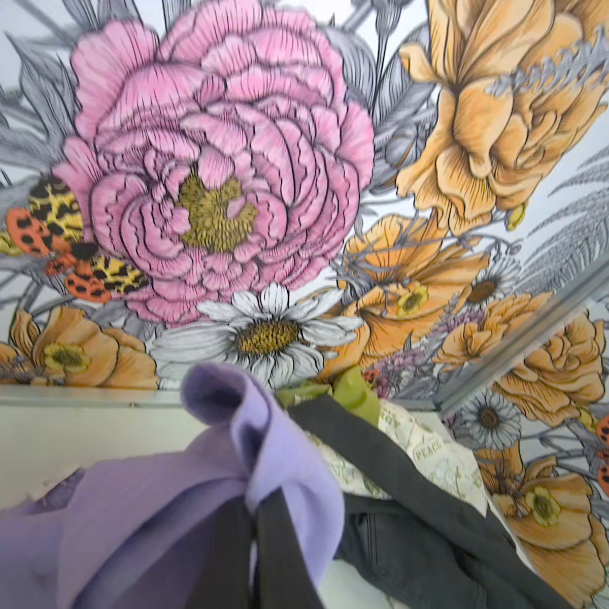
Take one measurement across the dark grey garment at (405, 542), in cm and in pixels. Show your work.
Physical size ≈ 15.4 cm
Opposite edges: (374, 585), (443, 491)
Size in the image = √((443 − 374)² + (585 − 491)²) = 117 px
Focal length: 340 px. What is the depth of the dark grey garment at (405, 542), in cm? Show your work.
Distance = focal length × physical size ÷ size in the image = 340 × 15.4 ÷ 117 = 44.8 cm
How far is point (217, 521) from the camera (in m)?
0.072
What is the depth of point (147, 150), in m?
0.329
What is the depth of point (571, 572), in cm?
62.5
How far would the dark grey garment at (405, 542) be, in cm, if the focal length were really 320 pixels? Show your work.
Distance = focal length × physical size ÷ size in the image = 320 × 15.4 ÷ 117 = 42.1 cm
